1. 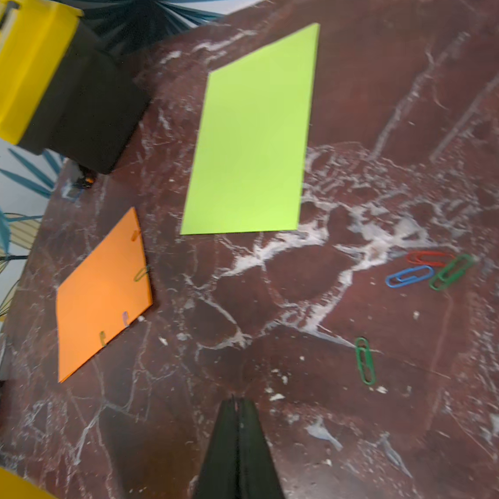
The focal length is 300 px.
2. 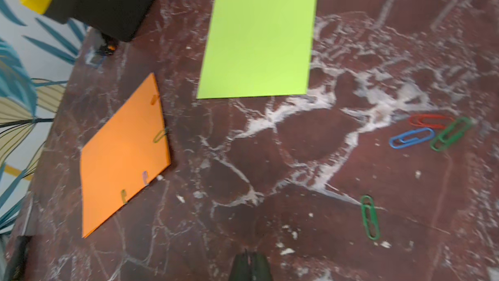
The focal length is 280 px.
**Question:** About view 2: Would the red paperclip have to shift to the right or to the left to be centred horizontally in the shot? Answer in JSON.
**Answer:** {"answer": "left"}

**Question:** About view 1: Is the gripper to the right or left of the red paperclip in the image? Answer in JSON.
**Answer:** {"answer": "left"}

